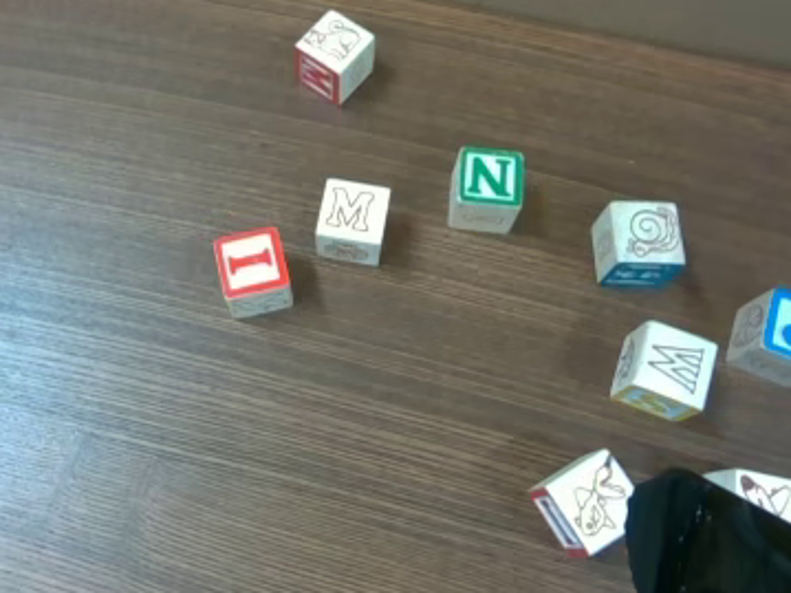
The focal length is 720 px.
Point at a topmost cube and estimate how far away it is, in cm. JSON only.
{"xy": [338, 42], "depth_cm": 36.8}
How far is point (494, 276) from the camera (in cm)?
34.6
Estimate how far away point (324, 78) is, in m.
0.374
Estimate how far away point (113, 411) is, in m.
0.328
